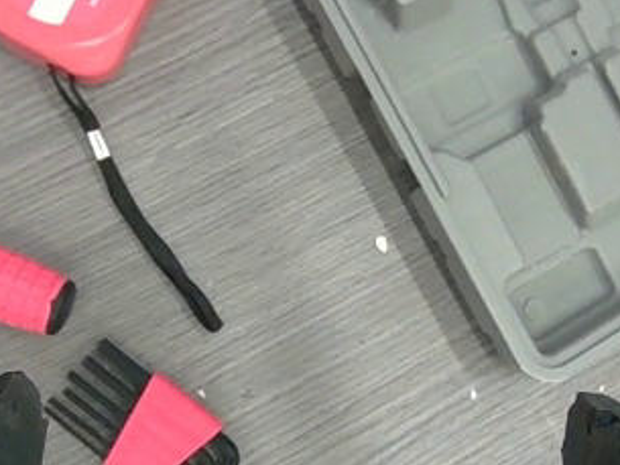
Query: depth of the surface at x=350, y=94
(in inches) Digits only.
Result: 12.3
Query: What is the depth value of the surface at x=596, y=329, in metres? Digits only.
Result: 0.294
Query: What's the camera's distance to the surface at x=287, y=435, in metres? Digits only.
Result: 0.294
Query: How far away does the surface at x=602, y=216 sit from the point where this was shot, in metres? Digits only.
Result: 0.307
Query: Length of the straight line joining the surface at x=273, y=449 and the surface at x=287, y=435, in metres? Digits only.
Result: 0.007
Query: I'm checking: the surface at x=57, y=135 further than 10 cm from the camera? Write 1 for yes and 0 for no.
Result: 1
